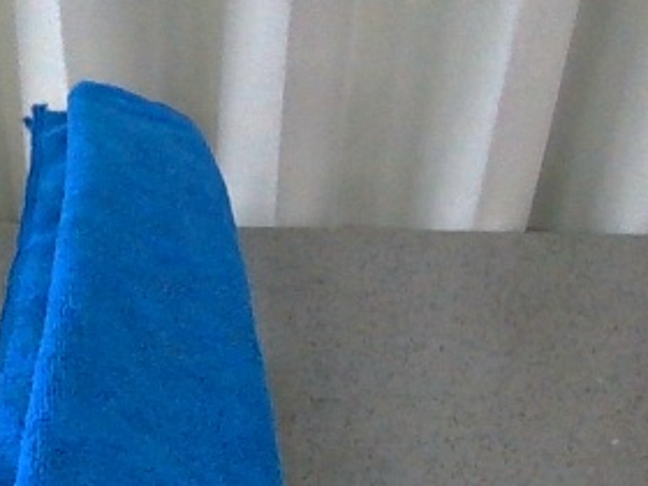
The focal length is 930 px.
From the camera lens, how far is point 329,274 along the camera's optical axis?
667 millimetres

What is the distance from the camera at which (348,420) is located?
527 millimetres

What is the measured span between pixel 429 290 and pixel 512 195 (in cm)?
12.7

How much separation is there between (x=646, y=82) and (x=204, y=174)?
39.5 centimetres

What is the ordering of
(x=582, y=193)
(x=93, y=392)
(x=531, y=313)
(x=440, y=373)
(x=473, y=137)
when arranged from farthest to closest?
(x=582, y=193) > (x=473, y=137) > (x=531, y=313) > (x=440, y=373) > (x=93, y=392)

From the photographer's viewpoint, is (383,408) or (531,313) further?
(531,313)

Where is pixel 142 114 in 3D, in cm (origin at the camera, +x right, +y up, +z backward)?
(-9.8, 6.9, -49.2)

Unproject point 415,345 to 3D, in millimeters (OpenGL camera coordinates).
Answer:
(58, -66, -597)

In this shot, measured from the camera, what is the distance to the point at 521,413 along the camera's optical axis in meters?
0.549

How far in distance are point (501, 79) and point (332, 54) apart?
0.392 feet

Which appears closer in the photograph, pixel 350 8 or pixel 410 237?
pixel 350 8

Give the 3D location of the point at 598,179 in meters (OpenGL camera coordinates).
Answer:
(0.219, 0.051, -0.765)

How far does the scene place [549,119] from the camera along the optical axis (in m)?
0.704

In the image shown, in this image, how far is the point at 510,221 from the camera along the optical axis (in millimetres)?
751

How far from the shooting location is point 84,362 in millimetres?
314

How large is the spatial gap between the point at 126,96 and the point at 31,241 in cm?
13.5

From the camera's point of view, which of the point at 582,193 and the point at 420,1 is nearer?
the point at 420,1

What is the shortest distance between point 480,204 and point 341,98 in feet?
0.450

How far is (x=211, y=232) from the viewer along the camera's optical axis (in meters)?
0.415

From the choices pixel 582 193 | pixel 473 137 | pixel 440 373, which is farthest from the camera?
pixel 582 193

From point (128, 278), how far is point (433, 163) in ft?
1.334

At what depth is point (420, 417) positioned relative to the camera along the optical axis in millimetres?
535

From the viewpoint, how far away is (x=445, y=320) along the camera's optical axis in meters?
0.628
